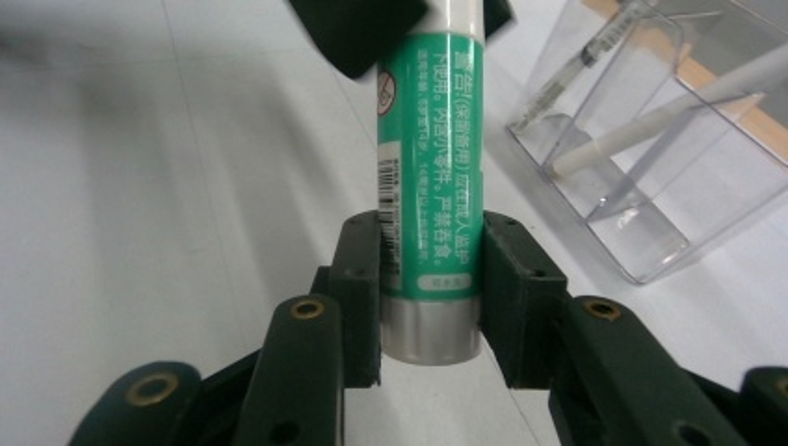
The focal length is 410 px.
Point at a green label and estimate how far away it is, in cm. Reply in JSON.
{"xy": [430, 75], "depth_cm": 7.4}
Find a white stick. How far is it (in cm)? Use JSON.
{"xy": [762, 71], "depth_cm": 18.1}
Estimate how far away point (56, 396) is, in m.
0.14
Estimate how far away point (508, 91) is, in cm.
29.1
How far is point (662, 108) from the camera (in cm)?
17.0
